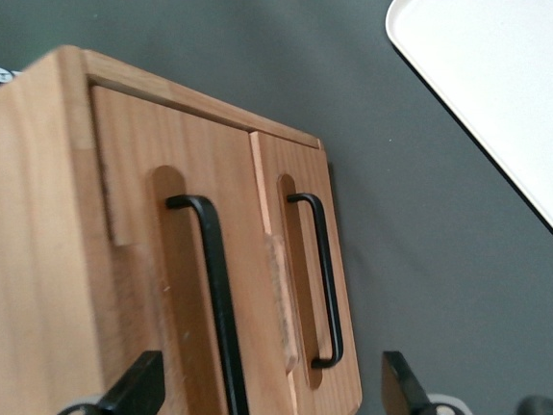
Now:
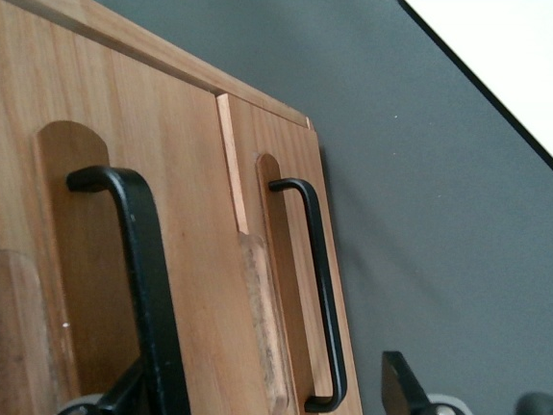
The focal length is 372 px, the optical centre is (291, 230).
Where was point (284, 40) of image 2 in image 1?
[300, 74]
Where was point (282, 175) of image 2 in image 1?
[297, 190]
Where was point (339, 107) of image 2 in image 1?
[344, 131]
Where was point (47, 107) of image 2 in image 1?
[154, 157]
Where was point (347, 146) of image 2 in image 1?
[351, 163]
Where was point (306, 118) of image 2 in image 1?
[317, 140]
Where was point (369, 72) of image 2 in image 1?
[369, 103]
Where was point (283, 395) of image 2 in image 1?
[295, 355]
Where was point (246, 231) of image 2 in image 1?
[270, 232]
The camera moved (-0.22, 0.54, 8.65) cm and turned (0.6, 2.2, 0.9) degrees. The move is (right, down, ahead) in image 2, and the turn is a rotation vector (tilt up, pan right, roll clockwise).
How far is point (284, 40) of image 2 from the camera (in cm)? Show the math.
In image 1: (300, 74)
Lens distortion: small
Corrected for the turn = (300, 74) rotated by (-0.6, -2.2, -0.9) degrees = (283, 79)
Shift in y = 79 - 40 = 39 px
Pixels from centre = 79 - 230 = -151 px
Depth = (focal length × move down - pixels from centre × move ahead) / shift = (372 × 0.54 - (-151) × 8.65) / 39 = (200.88 - (-1306.15)) / 39 = 1507.03 / 39 = 38.6 cm
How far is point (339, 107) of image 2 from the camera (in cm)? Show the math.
In image 1: (344, 131)
Lens distortion: small
Corrected for the turn = (344, 131) rotated by (-0.6, -2.2, -0.9) degrees = (328, 135)
Shift in y = 135 - 107 = 28 px
Pixels from centre = 135 - 230 = -95 px
Depth = (focal length × move down - pixels from centre × move ahead) / shift = (372 × 0.54 - (-95) × 8.65) / 28 = (200.88 - (-821.75)) / 28 = 1022.63 / 28 = 36.5 cm
